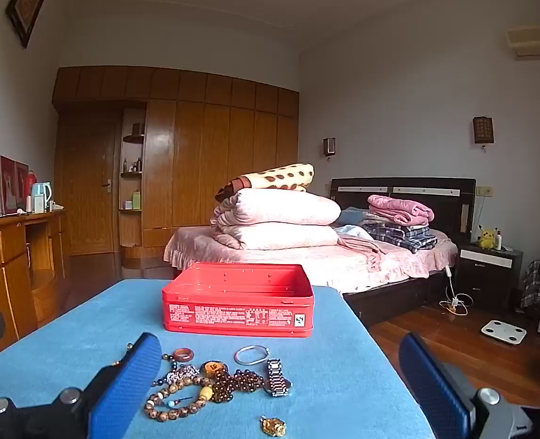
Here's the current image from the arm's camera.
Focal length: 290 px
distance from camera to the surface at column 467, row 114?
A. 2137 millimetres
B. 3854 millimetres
A. 2137 millimetres
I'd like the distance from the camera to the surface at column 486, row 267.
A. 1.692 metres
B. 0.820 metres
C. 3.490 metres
A. 1.692 metres
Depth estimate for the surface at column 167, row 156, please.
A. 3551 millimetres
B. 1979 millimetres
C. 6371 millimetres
A. 3551 millimetres
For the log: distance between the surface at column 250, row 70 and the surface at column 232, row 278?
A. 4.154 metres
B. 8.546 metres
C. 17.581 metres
A. 4.154 metres
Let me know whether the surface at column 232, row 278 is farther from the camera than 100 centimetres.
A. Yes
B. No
B. No
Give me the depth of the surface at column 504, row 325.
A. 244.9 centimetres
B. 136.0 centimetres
B. 136.0 centimetres
